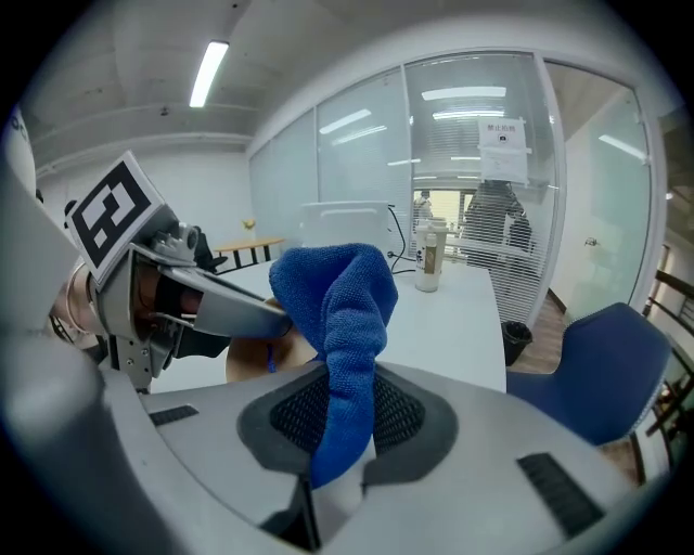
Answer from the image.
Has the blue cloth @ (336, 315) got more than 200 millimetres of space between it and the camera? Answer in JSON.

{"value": false}

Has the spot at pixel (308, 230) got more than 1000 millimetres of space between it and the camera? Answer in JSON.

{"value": false}

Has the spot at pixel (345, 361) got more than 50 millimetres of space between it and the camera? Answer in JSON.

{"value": true}

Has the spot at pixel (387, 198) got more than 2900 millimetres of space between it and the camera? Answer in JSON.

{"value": false}

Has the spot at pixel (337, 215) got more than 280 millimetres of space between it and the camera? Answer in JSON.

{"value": true}

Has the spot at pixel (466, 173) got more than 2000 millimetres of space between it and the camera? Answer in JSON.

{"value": false}

